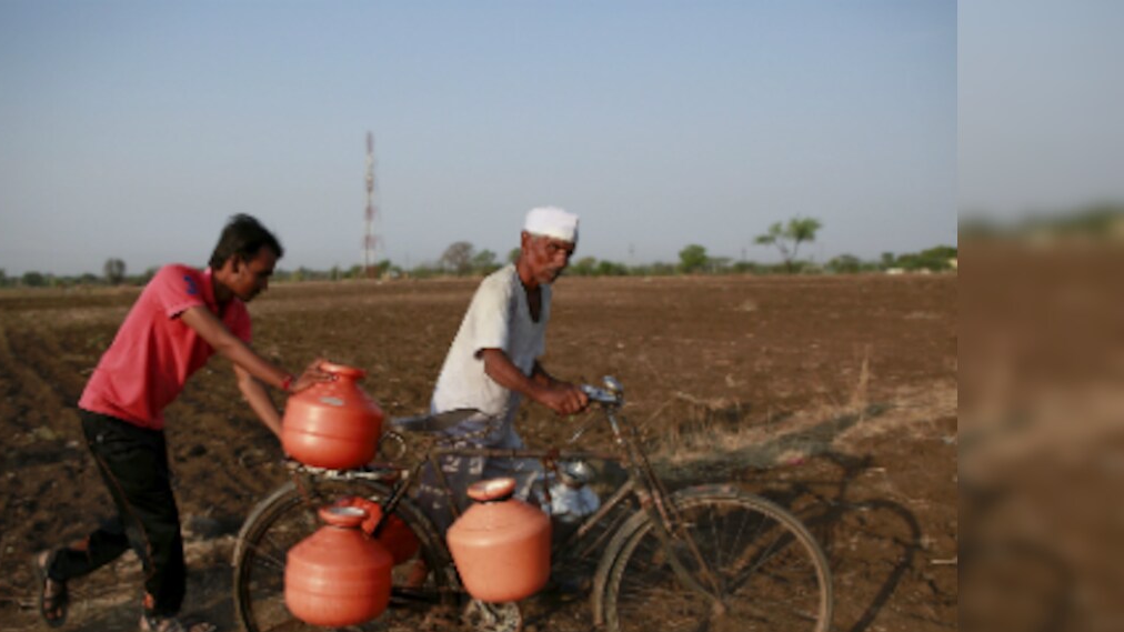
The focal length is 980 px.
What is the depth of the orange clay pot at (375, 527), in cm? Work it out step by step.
Edges: (353, 496), (413, 558)
Real size ≈ 32.7 cm
Size in the image = sqrt((413 - 353)^2 + (558 - 496)^2) = 86 px
Depth = focal length * real size / size in the image = 980 * 32.7 / 86 = 372.6 cm
